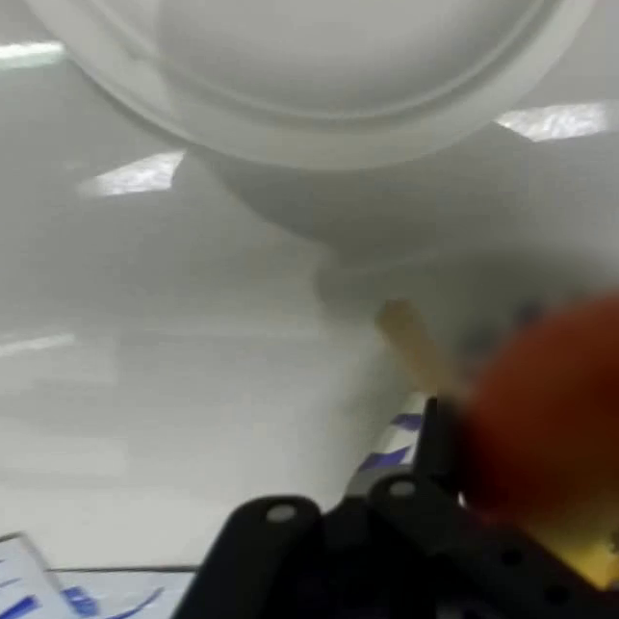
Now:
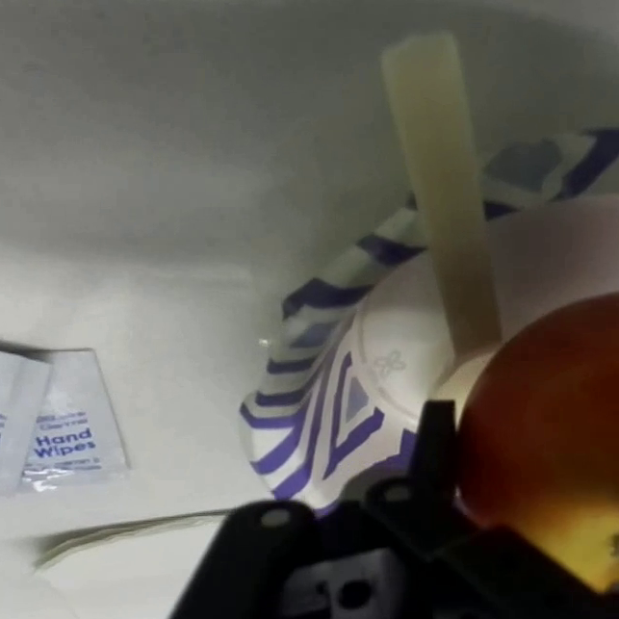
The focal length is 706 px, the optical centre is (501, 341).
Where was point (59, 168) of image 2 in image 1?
[204, 435]
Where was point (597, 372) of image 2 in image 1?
moved
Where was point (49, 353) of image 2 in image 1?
hidden
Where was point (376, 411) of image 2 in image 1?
hidden
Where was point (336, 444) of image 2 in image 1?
hidden
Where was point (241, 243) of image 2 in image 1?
[323, 449]
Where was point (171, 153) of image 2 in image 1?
[268, 405]
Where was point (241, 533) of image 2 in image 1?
on the gripper
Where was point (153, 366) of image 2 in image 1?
hidden
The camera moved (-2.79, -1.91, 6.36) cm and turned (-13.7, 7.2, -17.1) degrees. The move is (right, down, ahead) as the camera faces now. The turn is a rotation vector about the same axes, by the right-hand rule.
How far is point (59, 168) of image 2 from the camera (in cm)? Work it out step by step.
Match in image 1: (204, 435)
Lens distortion: small
Without the rotation = (204, 435) rotated by (13.7, -7.2, 17.1) degrees = (100, 155)
Parallax in x = 100 - 59 = 41 px
Pixels from centre = 100 - 501 = -401 px
Depth = (focal length × move right - pixels from centre × move ahead) / parallax = (706 × (-2.79) - (-401) × 6.36) / 41 = (-1969.74 - (-2550.36)) / 41 = 580.62 / 41 = 14.2 cm
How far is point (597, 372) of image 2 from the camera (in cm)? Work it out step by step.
Match in image 1: it moved, so can't triangulate
Depth ≈ 13.2 cm
